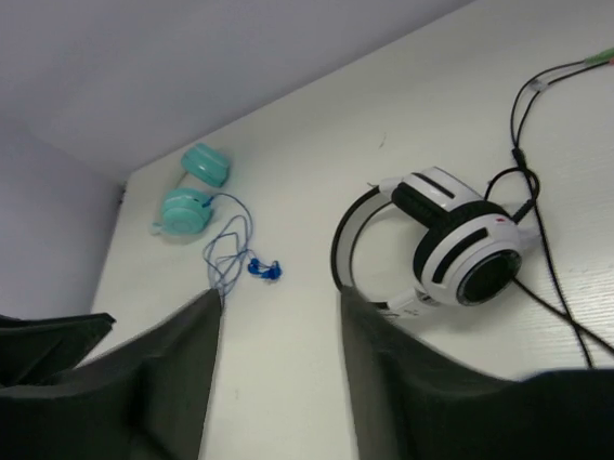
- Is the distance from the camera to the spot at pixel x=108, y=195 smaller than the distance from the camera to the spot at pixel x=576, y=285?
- no
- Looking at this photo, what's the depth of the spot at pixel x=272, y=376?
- 53 centimetres
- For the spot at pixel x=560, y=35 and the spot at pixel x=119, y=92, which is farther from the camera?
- the spot at pixel x=119, y=92
